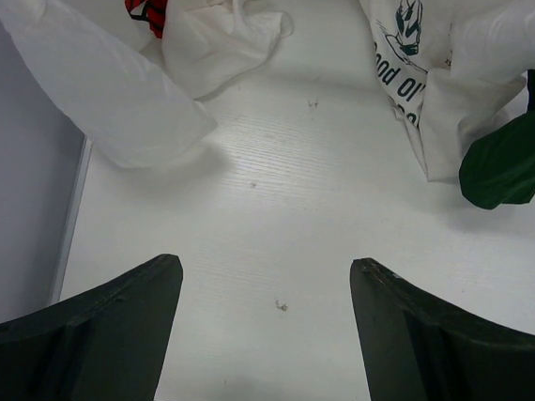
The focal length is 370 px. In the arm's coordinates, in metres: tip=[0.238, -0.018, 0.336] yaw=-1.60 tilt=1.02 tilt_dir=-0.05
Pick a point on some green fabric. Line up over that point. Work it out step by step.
Green fabric: pixel (508, 163)
Going straight down, the gripper lands at: (264, 270)
Gap right in the image ≈ 0.229 m
Gap up in the image ≈ 0.099 m
Image right, in the arm's axes = (cos(yaw), sin(yaw)) = (cos(-1.60), sin(-1.60)) = (-0.029, -1.000)
Image up, in the arm's axes = (-sin(yaw), cos(yaw)) = (1.000, -0.029)
Move = gap right × image right + gap up × image up = 0.229 × (-0.029, -1.000) + 0.099 × (1.000, -0.029) = (0.092, -0.232) m
Goal = tip + move = (0.238, -0.018) + (0.092, -0.232) = (0.330, -0.250) m
Distance to move = √(0.092² + (-0.232)²) = 0.250 m
Lined up before moving (within 0.02 m)? 0.250 ≥ 0.02, so no
